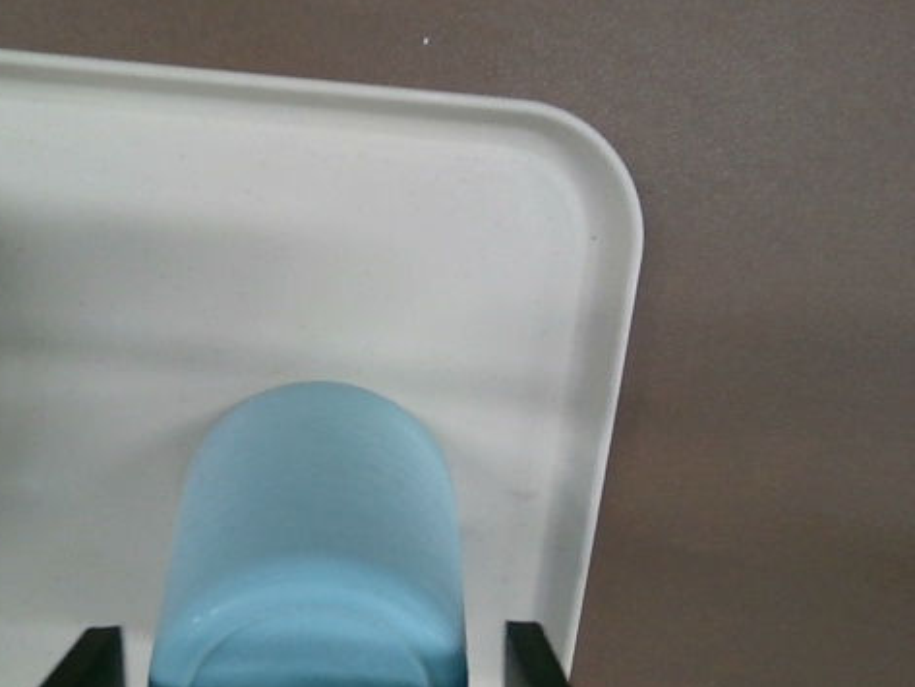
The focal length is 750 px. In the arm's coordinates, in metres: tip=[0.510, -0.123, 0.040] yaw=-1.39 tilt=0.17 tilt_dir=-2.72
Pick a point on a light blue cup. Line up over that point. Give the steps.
Light blue cup: pixel (308, 684)
Going straight down, the gripper lands at: (316, 648)
Error right in the picture ≈ 0.000 m
Error up in the picture ≈ 0.018 m (measured parallel to the ground, though from here the point appears below the landing spot)
Picture right, in the arm's axes = (cos(yaw), sin(yaw)) = (cos(-1.39), sin(-1.39)) = (0.180, -0.984)
Picture up, in the arm's axes = (-sin(yaw), cos(yaw)) = (0.984, 0.180)
Move = error right × picture right + error up × picture up = 0.000 × (0.180, -0.984) + 0.018 × (0.984, 0.180) = (0.018, 0.003) m
Goal = tip + move = (0.510, -0.123) + (0.018, 0.003) = (0.528, -0.120) m
Length of the move = √(0.018² + 0.003²) = 0.018 m
Lined up to begin with (within 0.02 m)? 0.018 < 0.02, so yes
